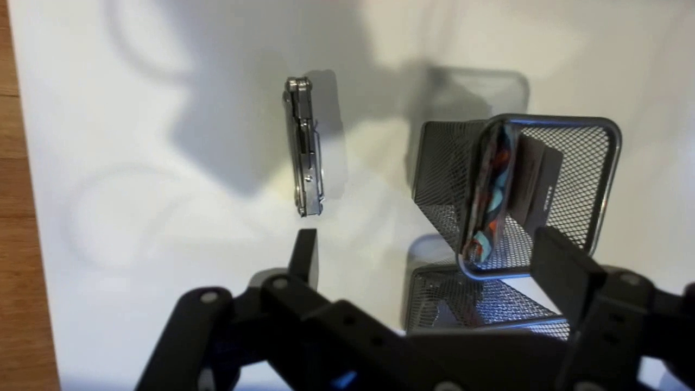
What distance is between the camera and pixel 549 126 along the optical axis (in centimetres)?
21.9

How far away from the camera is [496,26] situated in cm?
30.9

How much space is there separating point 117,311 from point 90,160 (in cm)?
11.8

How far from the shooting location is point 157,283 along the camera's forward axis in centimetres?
30.5

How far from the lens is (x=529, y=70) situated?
1.077 feet

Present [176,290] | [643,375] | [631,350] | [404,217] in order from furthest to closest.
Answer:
[643,375], [404,217], [176,290], [631,350]

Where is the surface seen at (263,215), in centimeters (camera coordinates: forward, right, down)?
(30.9, -6.7, 1.4)

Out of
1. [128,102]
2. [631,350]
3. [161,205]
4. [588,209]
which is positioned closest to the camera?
[631,350]

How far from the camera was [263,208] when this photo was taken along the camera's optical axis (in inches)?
12.09

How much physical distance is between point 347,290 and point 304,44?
0.204 metres

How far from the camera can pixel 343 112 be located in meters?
0.300

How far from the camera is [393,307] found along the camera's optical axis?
36.9cm

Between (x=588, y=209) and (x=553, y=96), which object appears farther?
(x=553, y=96)

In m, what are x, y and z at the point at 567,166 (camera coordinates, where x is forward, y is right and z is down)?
(0.234, 0.128, -0.018)

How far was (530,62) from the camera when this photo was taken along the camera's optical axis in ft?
1.072

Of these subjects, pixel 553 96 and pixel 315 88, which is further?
pixel 553 96

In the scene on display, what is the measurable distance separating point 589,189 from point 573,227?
26 mm

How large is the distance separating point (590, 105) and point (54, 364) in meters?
1.348

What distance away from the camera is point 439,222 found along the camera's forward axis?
0.285 m

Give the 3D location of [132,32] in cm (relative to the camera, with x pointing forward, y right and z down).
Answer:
(24.9, -13.6, -10.4)

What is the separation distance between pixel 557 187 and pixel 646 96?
0.216 m

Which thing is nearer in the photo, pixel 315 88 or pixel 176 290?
pixel 315 88

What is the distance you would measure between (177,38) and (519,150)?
22.7 cm
